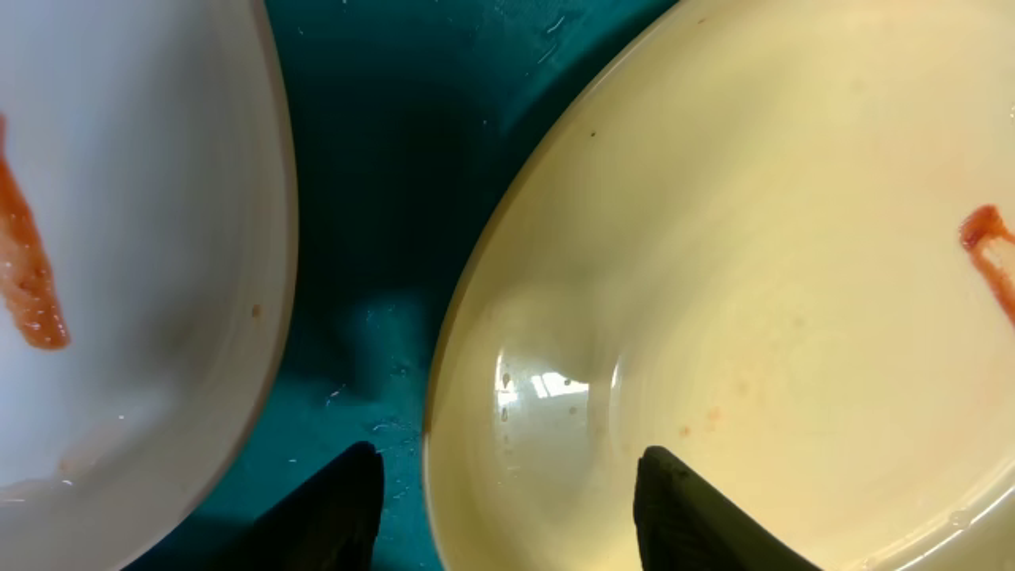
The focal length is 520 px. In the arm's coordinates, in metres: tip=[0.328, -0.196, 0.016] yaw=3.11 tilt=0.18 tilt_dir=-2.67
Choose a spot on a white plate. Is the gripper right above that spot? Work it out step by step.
White plate: pixel (143, 97)
Spot straight below the gripper: (495, 419)
Gap right in the picture ≈ -0.054 m
Gap up in the picture ≈ 0.063 m
Picture right, in the arm's axes = (cos(yaw), sin(yaw)) = (cos(3.11), sin(3.11)) = (-1.000, 0.032)
Picture up, in the arm's axes = (-sin(yaw), cos(yaw)) = (-0.032, -1.000)
Move = gap right × picture right + gap up × picture up = -0.054 × (-1.000, 0.032) + 0.063 × (-0.032, -1.000) = (0.052, -0.065) m
Goal = tip + move = (0.328, -0.196) + (0.052, -0.065) = (0.380, -0.261) m
Length of the move = √(0.052² + (-0.065)²) = 0.083 m
Lined up (within 0.02 m)? 0.083 ≥ 0.02, so no
